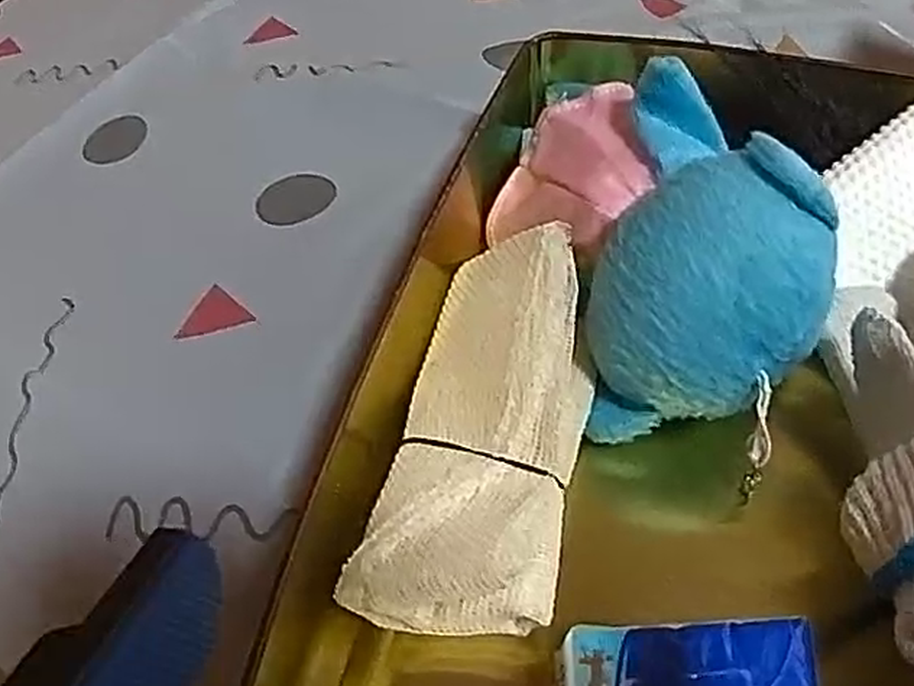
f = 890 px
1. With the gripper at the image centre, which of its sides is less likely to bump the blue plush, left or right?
Left.
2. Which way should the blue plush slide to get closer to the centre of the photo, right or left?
Left.
